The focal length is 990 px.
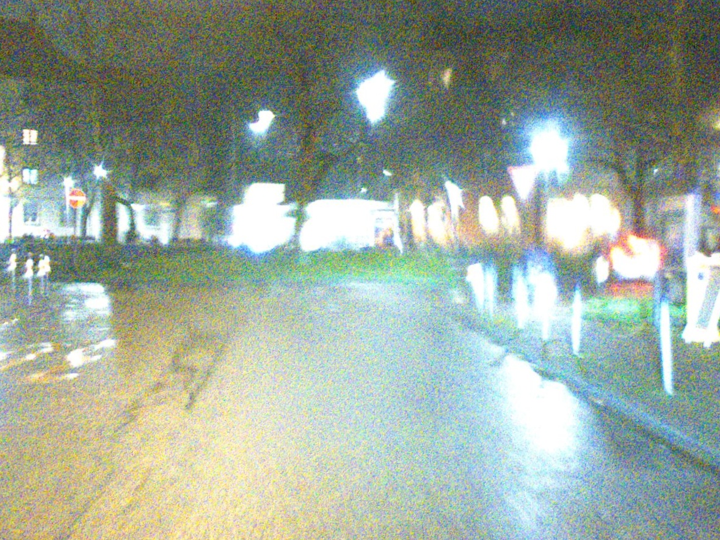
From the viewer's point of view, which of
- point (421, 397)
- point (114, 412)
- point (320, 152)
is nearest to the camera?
point (114, 412)

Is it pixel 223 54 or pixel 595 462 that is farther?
pixel 223 54

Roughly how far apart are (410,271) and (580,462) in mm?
25390

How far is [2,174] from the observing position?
2006 centimetres

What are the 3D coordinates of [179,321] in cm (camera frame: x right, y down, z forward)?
(-309, 83, 1708)

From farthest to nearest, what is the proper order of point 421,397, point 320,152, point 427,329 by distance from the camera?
point 320,152 → point 427,329 → point 421,397

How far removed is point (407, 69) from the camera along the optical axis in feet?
110

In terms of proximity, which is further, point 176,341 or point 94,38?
point 94,38

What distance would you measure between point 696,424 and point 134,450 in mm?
4220

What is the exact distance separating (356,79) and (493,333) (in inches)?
786

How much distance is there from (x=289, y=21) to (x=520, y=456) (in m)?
25.9

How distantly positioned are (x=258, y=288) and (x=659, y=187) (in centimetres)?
1889

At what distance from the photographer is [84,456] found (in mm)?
6785

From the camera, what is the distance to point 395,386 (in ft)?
32.1

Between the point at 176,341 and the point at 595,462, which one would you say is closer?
the point at 595,462

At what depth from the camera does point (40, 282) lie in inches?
816

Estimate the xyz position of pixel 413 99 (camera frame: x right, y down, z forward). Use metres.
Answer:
(1.81, -5.49, 33.15)

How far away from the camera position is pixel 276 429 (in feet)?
24.9

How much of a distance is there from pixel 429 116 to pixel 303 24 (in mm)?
5432

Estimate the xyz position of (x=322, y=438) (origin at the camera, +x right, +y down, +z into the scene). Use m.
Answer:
(-0.27, 1.19, 7.36)

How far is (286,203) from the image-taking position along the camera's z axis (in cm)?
3189

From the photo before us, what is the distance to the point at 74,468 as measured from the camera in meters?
6.56

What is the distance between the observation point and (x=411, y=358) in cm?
1195
